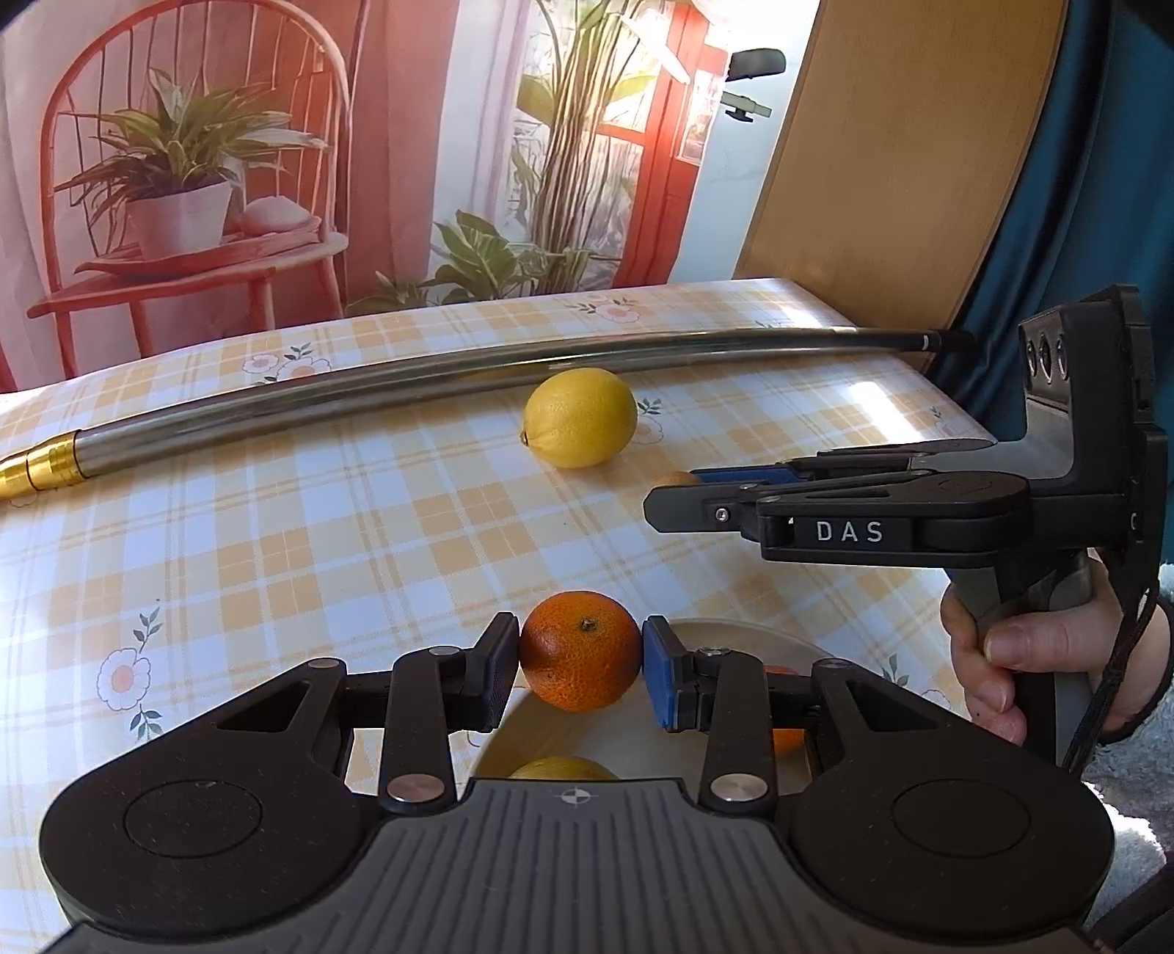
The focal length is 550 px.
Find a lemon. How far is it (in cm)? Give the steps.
Position in the image: (580, 415)
Endpoints: (523, 418), (636, 418)
Apparent span = 636 − 523 = 113 px
Physical span ≈ 6.0 cm
Distance from the camera = focal length × physical span ÷ apparent span = 550 × 6.0 ÷ 113 = 29.2 cm
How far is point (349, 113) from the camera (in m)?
0.476
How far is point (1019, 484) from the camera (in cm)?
12.2
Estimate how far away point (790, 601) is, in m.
0.266
